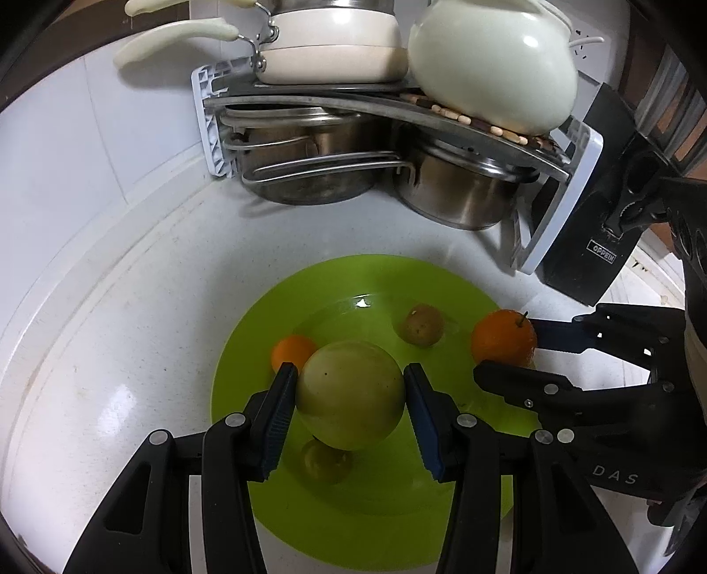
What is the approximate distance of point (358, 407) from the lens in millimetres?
91

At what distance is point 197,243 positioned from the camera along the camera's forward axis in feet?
0.82

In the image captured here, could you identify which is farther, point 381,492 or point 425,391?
point 381,492

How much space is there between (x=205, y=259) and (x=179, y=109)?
0.678 feet

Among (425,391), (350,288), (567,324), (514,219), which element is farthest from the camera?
(514,219)

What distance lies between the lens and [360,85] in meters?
0.19

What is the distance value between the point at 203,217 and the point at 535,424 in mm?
375

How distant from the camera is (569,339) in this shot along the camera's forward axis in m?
0.12

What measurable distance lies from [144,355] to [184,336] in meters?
0.04

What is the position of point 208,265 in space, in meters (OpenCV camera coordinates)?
(-0.135, -0.032, 0.232)

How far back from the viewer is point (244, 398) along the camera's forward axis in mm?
149

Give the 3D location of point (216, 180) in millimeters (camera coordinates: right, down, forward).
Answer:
(-190, -168, 324)

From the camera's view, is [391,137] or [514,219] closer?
[391,137]

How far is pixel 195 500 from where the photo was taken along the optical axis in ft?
0.38

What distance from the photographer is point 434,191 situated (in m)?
0.26

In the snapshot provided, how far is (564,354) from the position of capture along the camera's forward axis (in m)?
0.19

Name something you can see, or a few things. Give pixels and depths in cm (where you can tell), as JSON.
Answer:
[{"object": "large pale green fruit", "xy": [348, 392], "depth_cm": 9.2}, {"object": "small orange fruit", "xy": [291, 348], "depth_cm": 15.3}, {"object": "white table", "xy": [132, 309], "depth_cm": 19.7}, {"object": "round white pot", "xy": [491, 61]}, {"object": "metal rack", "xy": [353, 95], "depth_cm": 18.6}, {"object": "small greenish fruit", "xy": [324, 459], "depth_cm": 12.1}]

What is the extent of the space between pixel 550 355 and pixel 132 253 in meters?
0.45
